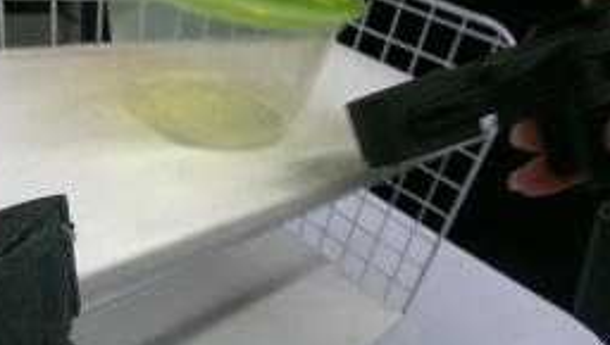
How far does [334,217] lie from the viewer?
22.37 inches

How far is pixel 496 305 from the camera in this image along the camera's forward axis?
20.29 inches

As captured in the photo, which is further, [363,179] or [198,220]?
[363,179]

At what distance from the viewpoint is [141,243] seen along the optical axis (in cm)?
14.6

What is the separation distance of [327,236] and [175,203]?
0.370 meters

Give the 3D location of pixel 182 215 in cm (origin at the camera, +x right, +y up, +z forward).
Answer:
(-3.9, -1.4, 16.4)

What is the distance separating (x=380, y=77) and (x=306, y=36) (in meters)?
0.184

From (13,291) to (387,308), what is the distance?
40.4cm

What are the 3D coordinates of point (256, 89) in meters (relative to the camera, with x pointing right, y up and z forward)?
(-0.019, 0.032, 0.204)

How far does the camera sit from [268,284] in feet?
1.399

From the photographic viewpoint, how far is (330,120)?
276mm

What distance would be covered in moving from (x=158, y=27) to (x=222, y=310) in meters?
0.254

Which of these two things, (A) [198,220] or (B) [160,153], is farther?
(B) [160,153]

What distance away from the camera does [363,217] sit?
586 mm

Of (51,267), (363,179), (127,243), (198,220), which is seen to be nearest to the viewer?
(51,267)

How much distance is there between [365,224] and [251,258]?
0.167 meters

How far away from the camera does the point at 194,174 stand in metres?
0.190

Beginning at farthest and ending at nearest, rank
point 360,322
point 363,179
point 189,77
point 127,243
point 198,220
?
point 360,322
point 363,179
point 189,77
point 198,220
point 127,243

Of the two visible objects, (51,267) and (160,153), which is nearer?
(51,267)

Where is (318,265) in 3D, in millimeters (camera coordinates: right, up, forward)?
(12, -85, 469)

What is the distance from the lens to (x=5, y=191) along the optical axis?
0.499ft

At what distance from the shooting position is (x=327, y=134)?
0.846ft

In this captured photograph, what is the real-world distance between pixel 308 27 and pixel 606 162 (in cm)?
11.3
